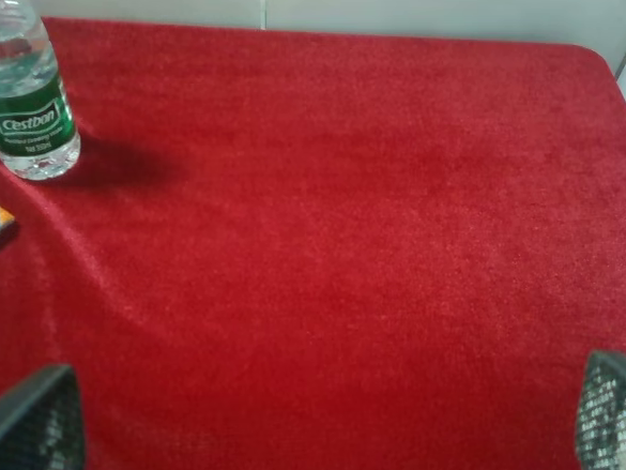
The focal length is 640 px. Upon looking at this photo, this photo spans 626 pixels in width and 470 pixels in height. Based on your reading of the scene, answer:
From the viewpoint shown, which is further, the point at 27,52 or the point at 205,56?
the point at 205,56

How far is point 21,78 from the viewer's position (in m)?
0.432

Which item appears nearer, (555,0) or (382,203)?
(382,203)

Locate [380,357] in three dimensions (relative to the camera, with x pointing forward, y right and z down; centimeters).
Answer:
(41.8, 4.4, 7.9)

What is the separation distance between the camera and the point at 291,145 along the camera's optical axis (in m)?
0.543

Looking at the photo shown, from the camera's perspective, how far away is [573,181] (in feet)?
1.766

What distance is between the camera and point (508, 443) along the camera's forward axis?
38.7cm

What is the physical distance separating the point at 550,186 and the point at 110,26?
43.6 centimetres

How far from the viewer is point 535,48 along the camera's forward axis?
2.162 feet

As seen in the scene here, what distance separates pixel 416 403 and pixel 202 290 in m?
0.160

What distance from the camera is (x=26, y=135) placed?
46.0 centimetres

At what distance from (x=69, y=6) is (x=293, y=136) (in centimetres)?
30.2

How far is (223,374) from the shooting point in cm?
40.3

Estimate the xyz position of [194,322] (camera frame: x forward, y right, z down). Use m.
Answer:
(0.425, -0.079, 0.058)

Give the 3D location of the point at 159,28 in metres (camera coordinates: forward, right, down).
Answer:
(0.639, -0.150, -0.203)

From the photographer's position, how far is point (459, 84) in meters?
0.612

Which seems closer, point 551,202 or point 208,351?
point 208,351

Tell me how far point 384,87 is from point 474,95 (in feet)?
0.273

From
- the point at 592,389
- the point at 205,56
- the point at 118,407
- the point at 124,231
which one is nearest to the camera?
the point at 592,389

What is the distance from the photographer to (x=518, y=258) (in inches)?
18.91

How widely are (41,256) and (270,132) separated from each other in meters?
0.210

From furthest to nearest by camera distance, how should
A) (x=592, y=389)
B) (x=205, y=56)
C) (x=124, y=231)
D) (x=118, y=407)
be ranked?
(x=205, y=56)
(x=124, y=231)
(x=118, y=407)
(x=592, y=389)

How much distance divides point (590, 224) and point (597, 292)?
67mm
